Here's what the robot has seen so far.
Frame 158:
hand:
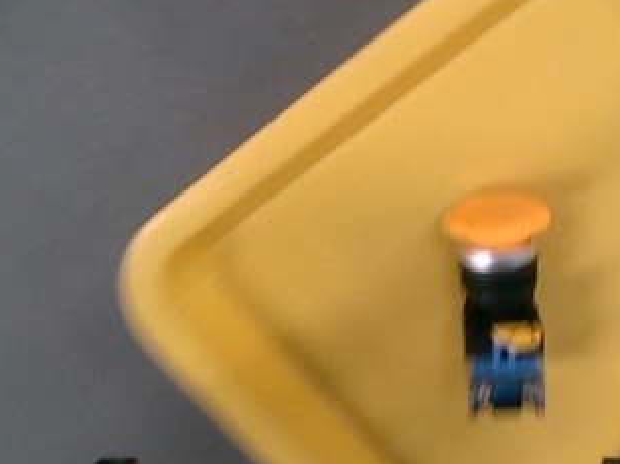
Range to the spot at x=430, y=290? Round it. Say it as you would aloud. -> Thirty-two centimetres
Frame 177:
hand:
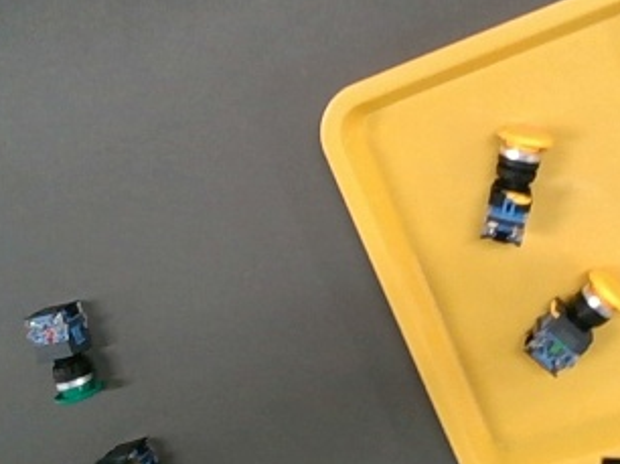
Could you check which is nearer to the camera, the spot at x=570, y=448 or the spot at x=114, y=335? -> The spot at x=570, y=448
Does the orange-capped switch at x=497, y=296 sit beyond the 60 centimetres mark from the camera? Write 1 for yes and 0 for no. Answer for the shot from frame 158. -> 0
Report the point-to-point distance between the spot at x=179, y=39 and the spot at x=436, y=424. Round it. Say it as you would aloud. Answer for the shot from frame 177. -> Thirty-six centimetres
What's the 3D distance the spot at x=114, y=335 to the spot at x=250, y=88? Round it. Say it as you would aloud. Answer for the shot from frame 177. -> Twenty-four centimetres
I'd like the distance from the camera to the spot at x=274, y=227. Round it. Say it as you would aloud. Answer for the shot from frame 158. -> Thirty-two centimetres
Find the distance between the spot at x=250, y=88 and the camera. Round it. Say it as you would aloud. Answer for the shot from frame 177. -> Fifty-nine centimetres
